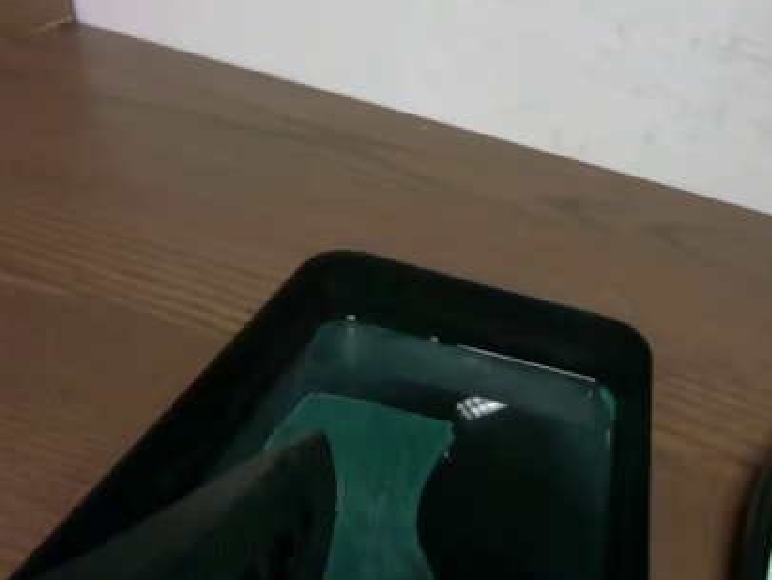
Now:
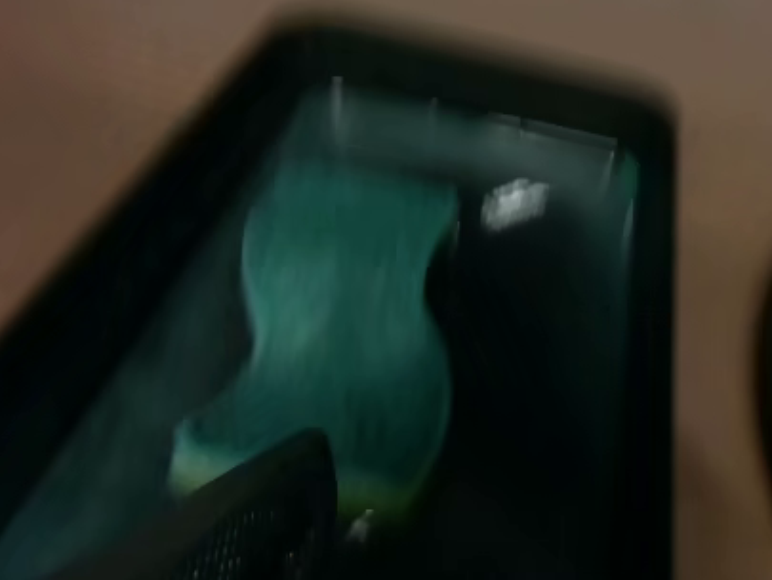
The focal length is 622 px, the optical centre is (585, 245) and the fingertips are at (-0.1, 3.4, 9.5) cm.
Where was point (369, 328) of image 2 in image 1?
[368, 557]
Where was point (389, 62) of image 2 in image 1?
[399, 302]
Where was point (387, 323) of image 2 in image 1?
[384, 553]
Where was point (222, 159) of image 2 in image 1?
[244, 384]
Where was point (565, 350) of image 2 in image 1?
out of view
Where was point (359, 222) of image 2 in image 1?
[365, 451]
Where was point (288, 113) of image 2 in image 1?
[305, 343]
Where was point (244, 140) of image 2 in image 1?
[266, 367]
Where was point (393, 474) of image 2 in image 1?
out of view
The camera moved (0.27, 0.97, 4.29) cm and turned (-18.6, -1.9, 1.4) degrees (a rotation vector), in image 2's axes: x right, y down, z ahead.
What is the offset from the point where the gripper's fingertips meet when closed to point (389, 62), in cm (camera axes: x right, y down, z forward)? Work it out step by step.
In image 1: (399, 302)
Lens distortion: small
Corrected for the turn = (399, 302) rotated by (18.6, 1.9, -1.4) degrees = (417, 102)
Shift in y = 102 - 62 = 40 px
Pixels from centre = 102 - 245 = -143 px
Depth = (focal length * move down - pixels from centre * move ahead) / shift = (622 * 0.97 - (-143) * 4.29) / 40 = (603.34 - (-613.47)) / 40 = 1216.81 / 40 = 30.4 cm
Right of the camera ≈ -9.7 cm
Down from the camera ≈ -9.1 cm
From the fingertips = (right, down, depth) - fingertips = (-9.7, -9.1, 30.4) - (-0.1, 3.4, 9.5) = (-9.6, -12.5, 20.9) cm
Between the fingers? no
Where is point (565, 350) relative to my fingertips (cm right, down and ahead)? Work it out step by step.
In image 1: out of view, so can't triangulate
Depth ≈ 25.2 cm
Right of the camera = (x - centre x) * depth / focal length = (565 - 585) * 25.2 / 622 = -0.8 cm
Down from the camera = (y - centre y) * depth / focal length = (350 - 245) * 25.2 / 622 = 4.3 cm
From the fingertips = (right, down, depth) - fingertips = (-0.8, 4.3, 25.2) - (-0.1, 3.4, 9.5) = (-0.7, 0.9, 15.7) cm
Between the fingers? no
